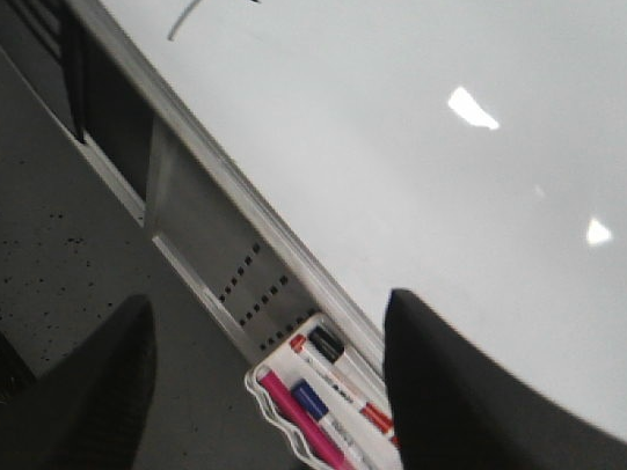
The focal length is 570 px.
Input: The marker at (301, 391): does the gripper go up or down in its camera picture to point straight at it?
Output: Down.
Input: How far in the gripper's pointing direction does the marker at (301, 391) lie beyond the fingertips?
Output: 28.0 cm.
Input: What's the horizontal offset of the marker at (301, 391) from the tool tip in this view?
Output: 2.4 cm to the right.
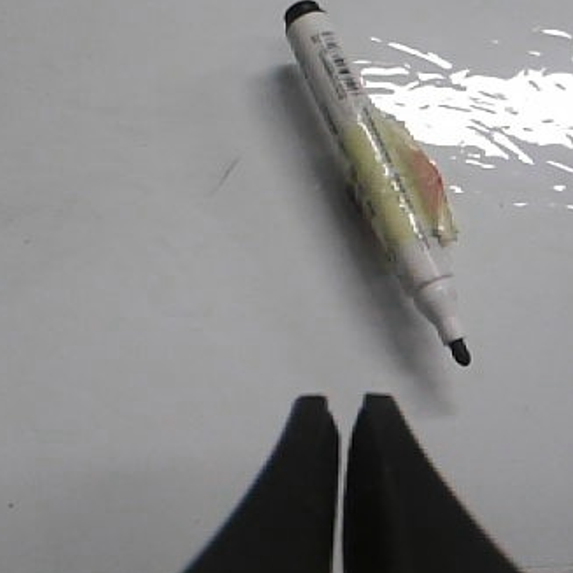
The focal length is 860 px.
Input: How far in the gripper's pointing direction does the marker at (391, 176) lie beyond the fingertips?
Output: 15.2 cm.
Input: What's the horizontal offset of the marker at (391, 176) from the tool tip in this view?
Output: 1.7 cm to the right.
